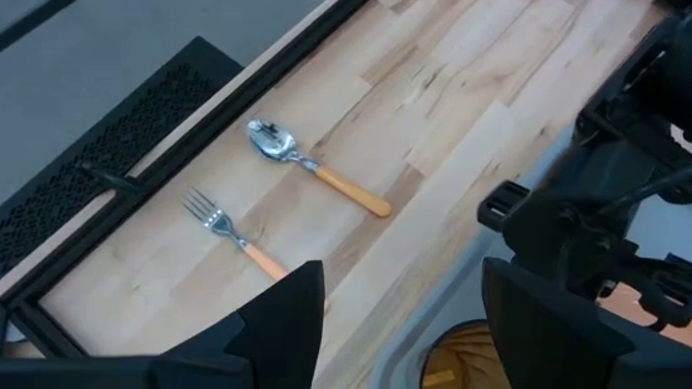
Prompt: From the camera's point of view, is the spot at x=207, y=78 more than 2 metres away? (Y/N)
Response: N

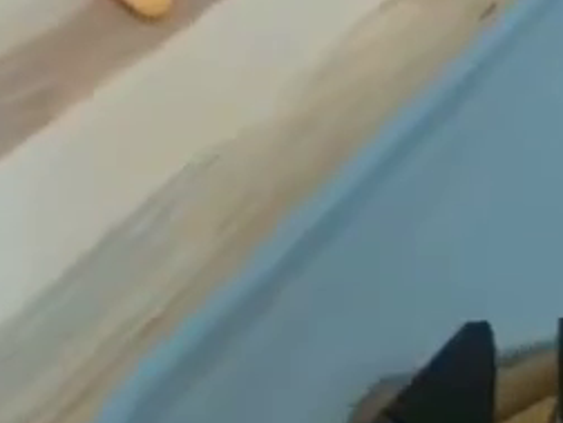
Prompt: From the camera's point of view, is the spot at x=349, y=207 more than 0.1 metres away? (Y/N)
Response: Y

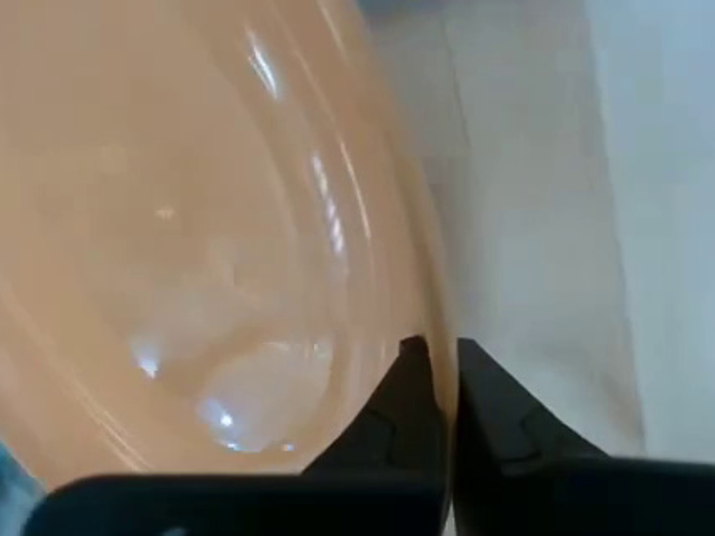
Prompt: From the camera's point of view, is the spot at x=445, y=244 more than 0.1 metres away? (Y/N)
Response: Y

